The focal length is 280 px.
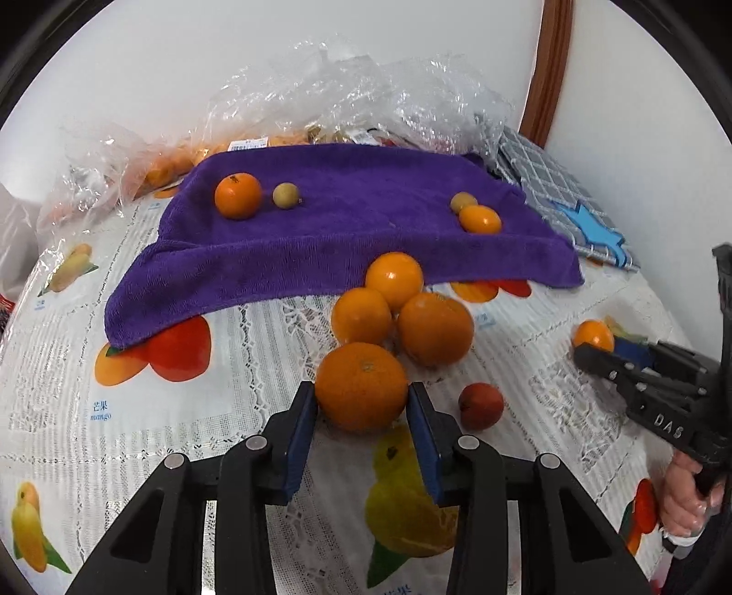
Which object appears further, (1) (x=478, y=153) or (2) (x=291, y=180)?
(1) (x=478, y=153)

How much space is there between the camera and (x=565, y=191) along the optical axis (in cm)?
34.8

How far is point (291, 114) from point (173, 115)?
197mm

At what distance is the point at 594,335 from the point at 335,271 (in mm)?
186

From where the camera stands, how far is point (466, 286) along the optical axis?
0.20 metres

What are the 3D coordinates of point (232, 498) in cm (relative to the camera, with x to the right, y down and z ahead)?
(-3.2, 4.5, 5.4)

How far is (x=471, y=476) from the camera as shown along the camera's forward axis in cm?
6.5

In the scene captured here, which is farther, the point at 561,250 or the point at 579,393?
the point at 561,250

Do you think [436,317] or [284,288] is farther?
[284,288]

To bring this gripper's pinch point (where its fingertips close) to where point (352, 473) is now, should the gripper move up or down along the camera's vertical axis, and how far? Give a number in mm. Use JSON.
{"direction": "down", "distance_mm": 31}

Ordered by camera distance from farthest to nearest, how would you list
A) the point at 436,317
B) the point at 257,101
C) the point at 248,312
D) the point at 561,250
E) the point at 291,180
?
the point at 257,101, the point at 291,180, the point at 561,250, the point at 248,312, the point at 436,317

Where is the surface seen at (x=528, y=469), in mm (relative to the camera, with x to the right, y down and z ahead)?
(52, 47, 67)

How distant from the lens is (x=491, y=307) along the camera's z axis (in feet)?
0.61

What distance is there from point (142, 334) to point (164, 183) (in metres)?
0.27

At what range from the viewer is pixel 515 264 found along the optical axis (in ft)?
0.65

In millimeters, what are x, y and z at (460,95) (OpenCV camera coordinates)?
(142, -318, 292)

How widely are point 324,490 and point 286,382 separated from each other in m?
0.06

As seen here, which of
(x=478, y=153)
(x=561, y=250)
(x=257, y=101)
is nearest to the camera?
(x=561, y=250)

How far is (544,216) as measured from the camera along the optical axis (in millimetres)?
270

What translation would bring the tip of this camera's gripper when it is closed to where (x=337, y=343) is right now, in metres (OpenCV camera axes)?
(-0.012, -0.020, 0.021)

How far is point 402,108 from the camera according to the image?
34.1cm

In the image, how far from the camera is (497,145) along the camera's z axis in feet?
1.10

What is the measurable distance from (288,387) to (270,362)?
0.02 m

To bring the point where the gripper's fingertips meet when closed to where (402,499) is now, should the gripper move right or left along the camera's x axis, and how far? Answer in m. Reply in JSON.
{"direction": "right", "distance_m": 0.017}

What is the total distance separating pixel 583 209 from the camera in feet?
1.08

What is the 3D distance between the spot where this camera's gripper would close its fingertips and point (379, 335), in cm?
2.9

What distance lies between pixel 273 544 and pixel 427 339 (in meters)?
0.12
